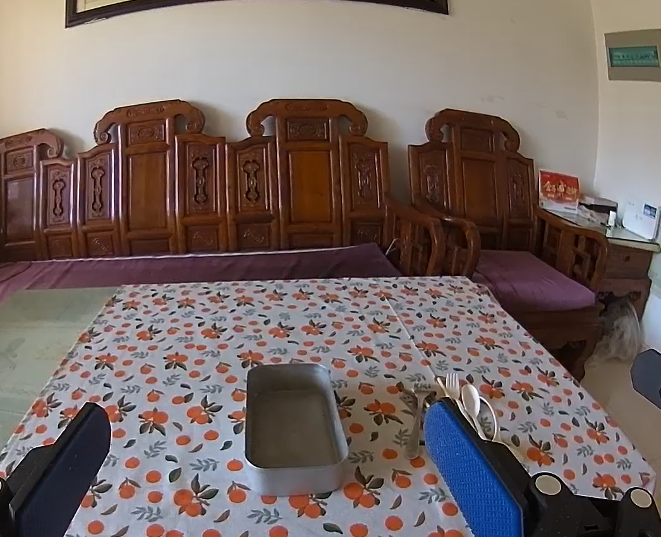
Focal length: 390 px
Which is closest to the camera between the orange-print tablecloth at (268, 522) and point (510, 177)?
orange-print tablecloth at (268, 522)

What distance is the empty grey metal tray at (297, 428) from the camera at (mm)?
515

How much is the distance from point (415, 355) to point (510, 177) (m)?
1.414

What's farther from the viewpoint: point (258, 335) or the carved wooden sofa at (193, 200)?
carved wooden sofa at (193, 200)

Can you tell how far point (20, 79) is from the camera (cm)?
130.1

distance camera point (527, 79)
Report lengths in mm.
1691

